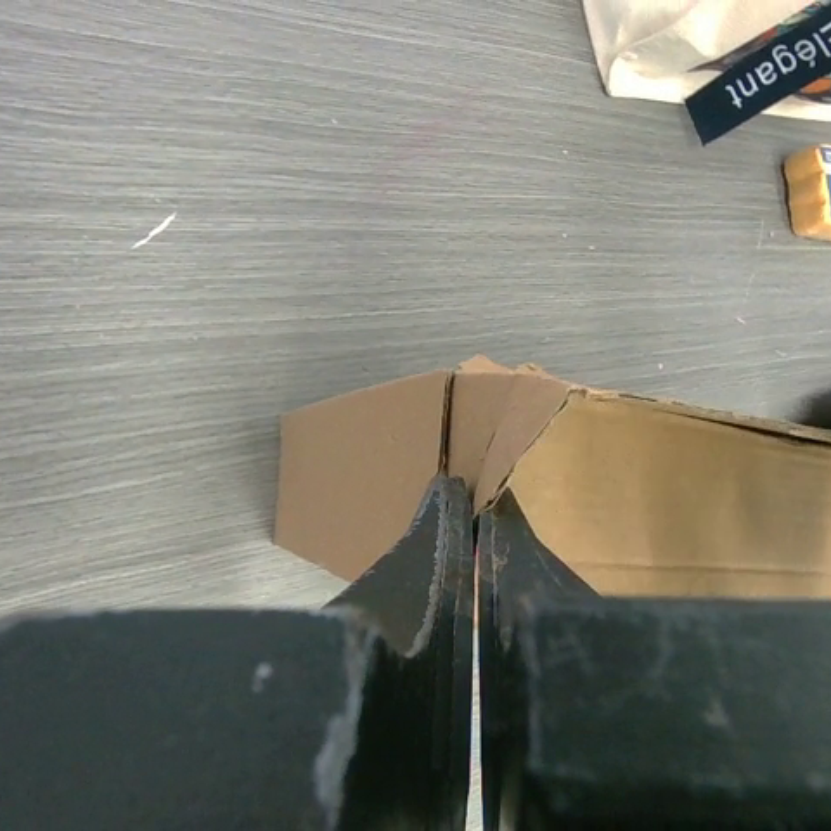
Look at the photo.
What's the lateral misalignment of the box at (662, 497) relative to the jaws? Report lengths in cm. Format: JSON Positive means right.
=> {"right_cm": 5.2}
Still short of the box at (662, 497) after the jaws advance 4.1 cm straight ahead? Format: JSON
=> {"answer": false}
